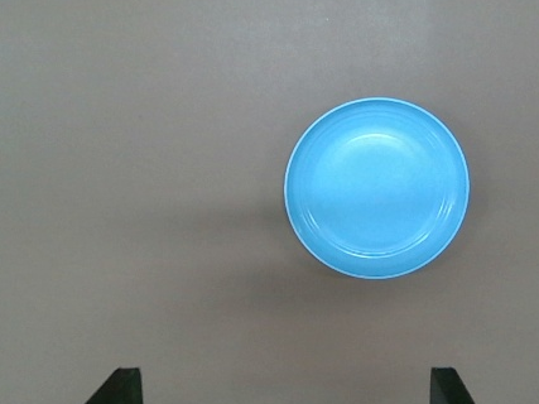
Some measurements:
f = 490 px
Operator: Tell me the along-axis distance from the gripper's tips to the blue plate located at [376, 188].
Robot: 38.0 cm
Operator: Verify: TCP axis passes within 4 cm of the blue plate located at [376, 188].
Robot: no
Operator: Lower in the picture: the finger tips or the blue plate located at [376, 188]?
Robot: the finger tips
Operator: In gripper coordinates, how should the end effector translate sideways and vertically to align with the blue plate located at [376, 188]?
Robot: right: 7.4 cm, up: 3.4 cm
